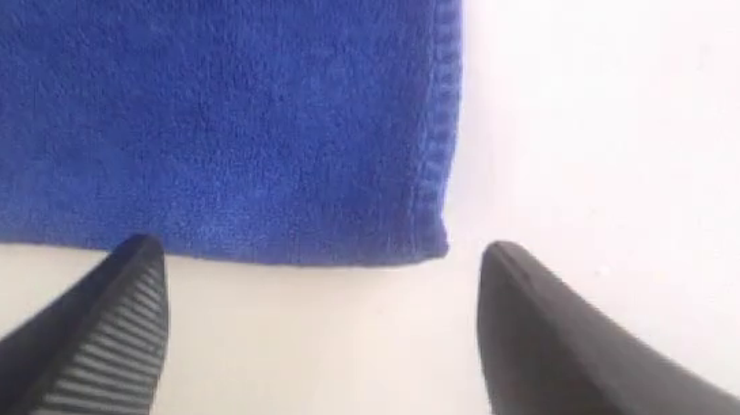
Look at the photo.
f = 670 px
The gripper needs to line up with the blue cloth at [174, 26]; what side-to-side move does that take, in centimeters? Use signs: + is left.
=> 3.3
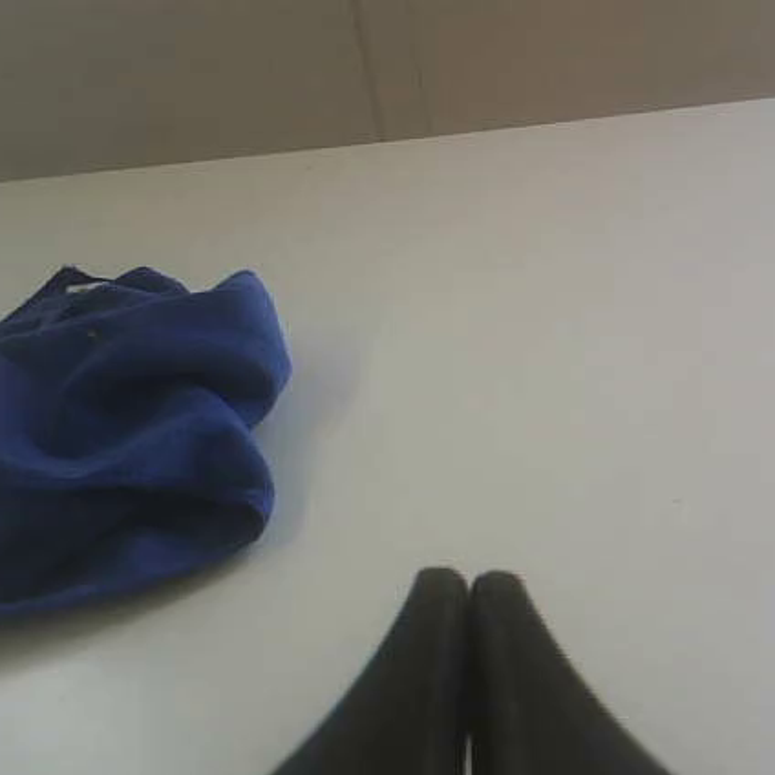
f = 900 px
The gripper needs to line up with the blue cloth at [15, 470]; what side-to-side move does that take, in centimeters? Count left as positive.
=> 16.7
